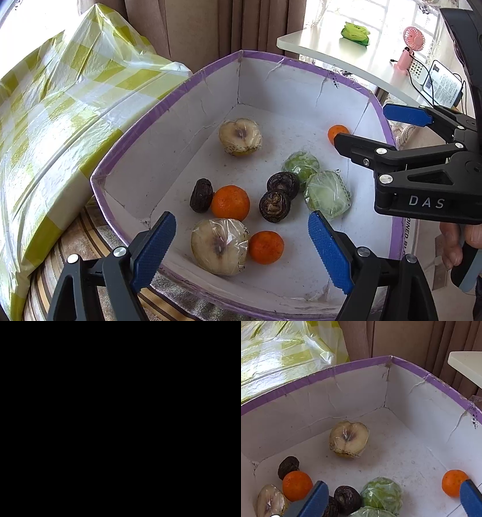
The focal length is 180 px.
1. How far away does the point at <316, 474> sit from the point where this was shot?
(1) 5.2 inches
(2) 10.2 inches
(2)
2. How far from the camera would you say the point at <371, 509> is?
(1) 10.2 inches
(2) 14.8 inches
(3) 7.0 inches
(3)
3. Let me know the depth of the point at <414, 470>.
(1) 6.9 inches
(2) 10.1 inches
(2)
